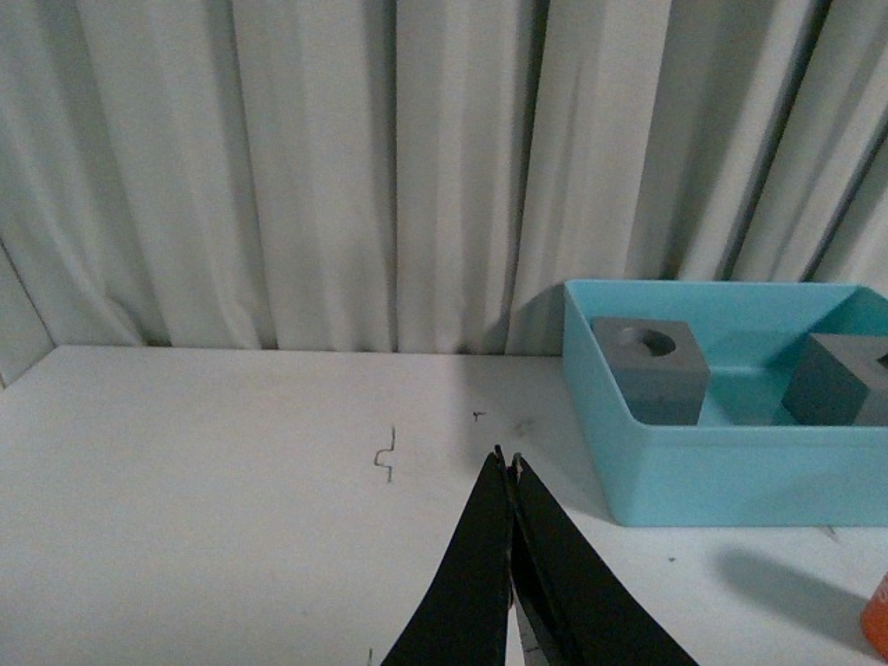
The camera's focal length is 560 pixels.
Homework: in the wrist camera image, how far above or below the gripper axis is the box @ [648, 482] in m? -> 0.209 meters down
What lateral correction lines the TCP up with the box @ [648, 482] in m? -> 0.135 meters to the right
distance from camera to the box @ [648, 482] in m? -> approximately 0.386 meters
